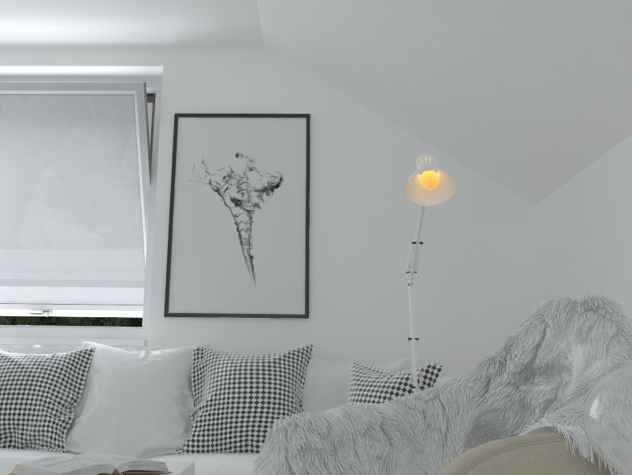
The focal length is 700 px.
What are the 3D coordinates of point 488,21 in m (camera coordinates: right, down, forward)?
(0.59, -0.74, 2.40)

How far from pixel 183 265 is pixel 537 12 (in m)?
2.07

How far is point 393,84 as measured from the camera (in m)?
3.25

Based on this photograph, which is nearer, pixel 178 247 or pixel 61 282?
pixel 178 247

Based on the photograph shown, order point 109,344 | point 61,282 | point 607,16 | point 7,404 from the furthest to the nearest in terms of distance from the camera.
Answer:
point 61,282, point 109,344, point 7,404, point 607,16

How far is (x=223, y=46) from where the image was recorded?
3.72 meters

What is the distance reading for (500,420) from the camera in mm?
1731

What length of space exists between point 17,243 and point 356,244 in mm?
1914

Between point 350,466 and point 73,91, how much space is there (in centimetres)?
267

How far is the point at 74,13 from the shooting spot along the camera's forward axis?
11.1 ft

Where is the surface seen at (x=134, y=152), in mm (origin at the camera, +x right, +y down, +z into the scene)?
(-978, -456, 3713)

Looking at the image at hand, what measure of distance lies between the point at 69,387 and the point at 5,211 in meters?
1.34

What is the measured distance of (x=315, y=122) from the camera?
3.68 m

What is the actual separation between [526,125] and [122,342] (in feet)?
6.91

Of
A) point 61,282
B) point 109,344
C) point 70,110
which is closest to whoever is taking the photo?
point 109,344

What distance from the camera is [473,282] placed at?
3533 millimetres

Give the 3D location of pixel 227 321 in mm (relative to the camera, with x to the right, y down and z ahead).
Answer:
(-442, 417, 3478)

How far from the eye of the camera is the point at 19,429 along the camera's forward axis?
9.26 ft

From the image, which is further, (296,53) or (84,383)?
(296,53)

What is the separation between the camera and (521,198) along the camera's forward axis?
362 centimetres

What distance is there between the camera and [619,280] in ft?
8.68

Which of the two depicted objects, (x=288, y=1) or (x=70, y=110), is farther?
(x=70, y=110)

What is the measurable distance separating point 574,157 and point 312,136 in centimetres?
133
